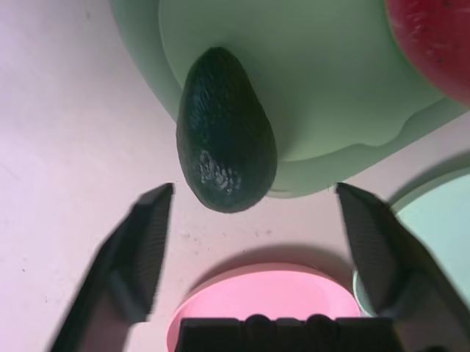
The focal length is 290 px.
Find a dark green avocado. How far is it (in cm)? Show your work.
Location: (228, 153)
Endpoints: (197, 60), (246, 208)
Span in the image = √((246 - 197)² + (208 - 60)²) = 156 px
Actual span ≈ 8.8 cm
Depth = focal length · actual span / span in the image = 290 · 8.8 / 156 = 16.4 cm
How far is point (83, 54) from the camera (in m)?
0.172
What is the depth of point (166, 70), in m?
0.177
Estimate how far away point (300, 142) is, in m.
0.202
